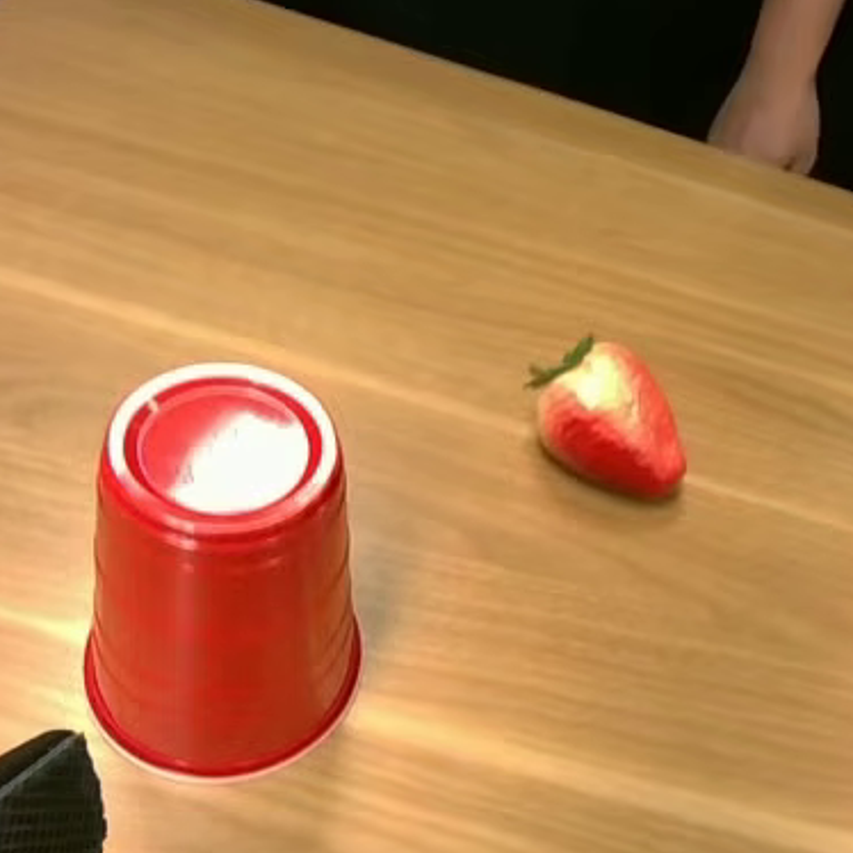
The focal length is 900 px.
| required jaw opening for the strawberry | 57 mm |
